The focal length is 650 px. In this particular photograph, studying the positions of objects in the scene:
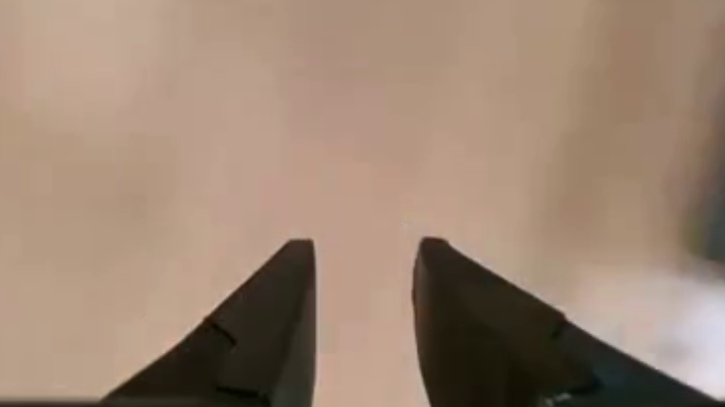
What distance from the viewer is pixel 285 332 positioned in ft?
0.24

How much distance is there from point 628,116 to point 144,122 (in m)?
0.24

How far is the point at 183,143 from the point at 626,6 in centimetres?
23.3

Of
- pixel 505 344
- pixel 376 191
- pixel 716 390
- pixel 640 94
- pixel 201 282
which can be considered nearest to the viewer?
pixel 505 344

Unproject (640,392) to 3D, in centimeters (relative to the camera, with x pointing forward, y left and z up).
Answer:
(6.3, -2.6, -1.8)

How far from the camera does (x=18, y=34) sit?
0.642ft

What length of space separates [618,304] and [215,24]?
0.814 feet

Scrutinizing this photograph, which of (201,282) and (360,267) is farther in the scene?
(360,267)

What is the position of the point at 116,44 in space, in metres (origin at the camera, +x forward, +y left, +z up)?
(0.211, 0.084, 0.054)

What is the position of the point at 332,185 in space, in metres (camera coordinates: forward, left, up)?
(0.257, 0.012, 0.007)

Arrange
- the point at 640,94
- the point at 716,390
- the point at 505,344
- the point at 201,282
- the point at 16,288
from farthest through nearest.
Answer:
the point at 716,390 → the point at 640,94 → the point at 201,282 → the point at 16,288 → the point at 505,344

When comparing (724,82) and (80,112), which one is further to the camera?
(724,82)

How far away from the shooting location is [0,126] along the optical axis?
0.644 ft

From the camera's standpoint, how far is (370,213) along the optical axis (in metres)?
0.27

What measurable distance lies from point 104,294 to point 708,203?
0.32 m

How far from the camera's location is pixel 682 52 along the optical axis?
35.2cm

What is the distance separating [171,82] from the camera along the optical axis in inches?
8.72

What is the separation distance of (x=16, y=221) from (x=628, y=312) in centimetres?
29.5

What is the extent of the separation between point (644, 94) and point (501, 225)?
0.365ft

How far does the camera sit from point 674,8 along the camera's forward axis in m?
0.34

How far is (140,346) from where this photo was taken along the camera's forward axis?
8.91 inches

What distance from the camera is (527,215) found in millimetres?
309

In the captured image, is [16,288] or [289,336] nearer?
[289,336]
